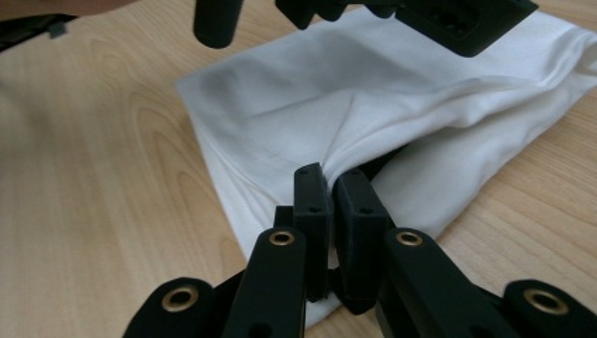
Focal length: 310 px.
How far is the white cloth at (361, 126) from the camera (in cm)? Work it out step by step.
Actual span ≈ 19.1 cm
Endpoints: (201, 143), (570, 104)
Span in the image = sqrt((570 - 201)^2 + (143 - 104)^2) = 371 px
Depth = focal length * actual span / span in the image = 310 * 19.1 / 371 = 16.0 cm
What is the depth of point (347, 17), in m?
0.207
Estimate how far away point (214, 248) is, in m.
0.151
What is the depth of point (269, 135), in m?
0.168
